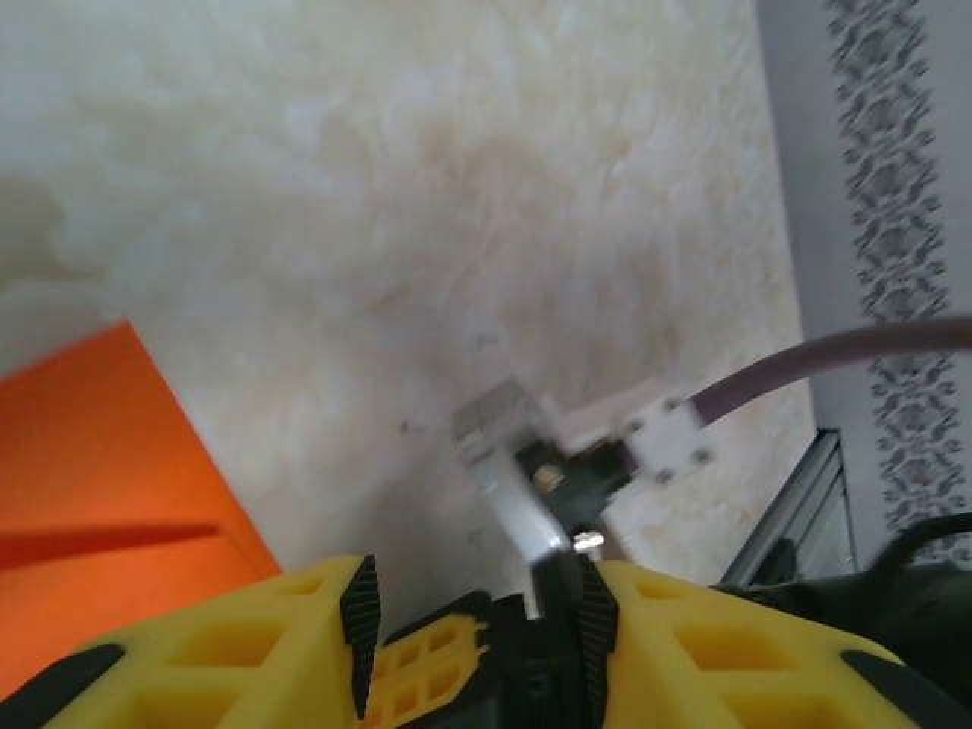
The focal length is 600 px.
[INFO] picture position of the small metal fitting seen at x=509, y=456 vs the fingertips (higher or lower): Higher.
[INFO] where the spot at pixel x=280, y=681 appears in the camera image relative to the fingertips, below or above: Below.
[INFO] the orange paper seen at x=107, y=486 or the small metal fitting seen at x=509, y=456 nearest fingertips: The small metal fitting.
